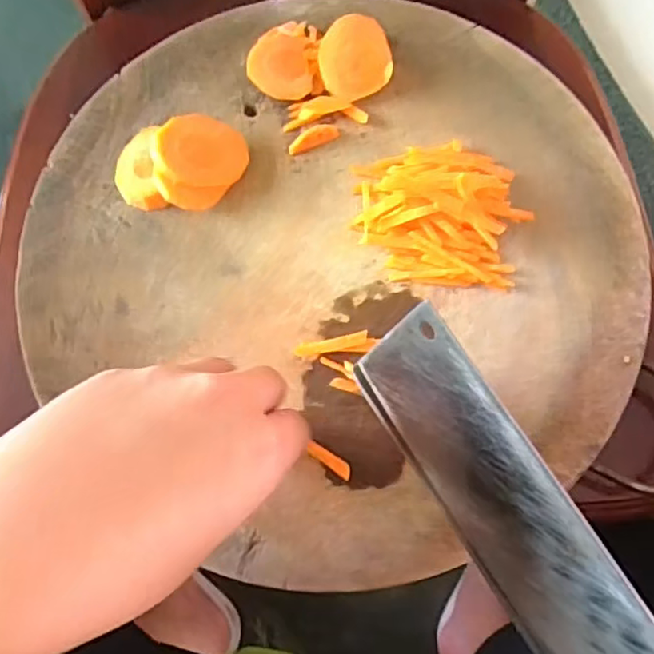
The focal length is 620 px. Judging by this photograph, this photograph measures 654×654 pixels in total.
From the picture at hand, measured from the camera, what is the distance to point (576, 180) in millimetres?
353

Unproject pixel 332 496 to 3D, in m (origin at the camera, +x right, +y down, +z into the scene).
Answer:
(0.003, 0.085, 0.312)

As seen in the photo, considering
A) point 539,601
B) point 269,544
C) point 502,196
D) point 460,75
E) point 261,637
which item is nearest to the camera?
point 539,601

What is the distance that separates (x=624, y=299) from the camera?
33.7cm

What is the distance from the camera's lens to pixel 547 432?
0.317 m

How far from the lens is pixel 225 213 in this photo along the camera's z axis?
1.168 ft

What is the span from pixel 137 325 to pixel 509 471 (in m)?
0.207

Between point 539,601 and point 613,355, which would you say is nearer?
point 539,601

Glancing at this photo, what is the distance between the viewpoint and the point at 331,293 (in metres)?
0.343

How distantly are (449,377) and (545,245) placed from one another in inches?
5.28

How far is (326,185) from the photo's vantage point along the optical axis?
36.1 cm

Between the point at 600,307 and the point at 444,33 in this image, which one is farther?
the point at 444,33

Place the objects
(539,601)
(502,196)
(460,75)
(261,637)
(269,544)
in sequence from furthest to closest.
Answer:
(261,637), (460,75), (502,196), (269,544), (539,601)

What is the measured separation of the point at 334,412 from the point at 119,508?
6.21 inches

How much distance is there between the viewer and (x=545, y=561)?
0.821 feet

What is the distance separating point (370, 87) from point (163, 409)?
247mm

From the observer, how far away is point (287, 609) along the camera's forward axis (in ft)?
2.480

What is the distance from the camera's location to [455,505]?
28.7 cm

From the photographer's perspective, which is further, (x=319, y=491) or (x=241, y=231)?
(x=241, y=231)

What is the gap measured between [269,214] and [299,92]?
0.257 ft

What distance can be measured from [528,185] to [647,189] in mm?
638

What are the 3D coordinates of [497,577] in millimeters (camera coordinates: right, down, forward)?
(76, 112, 278)

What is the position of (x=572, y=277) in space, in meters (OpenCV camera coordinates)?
(0.134, -0.027, 0.340)
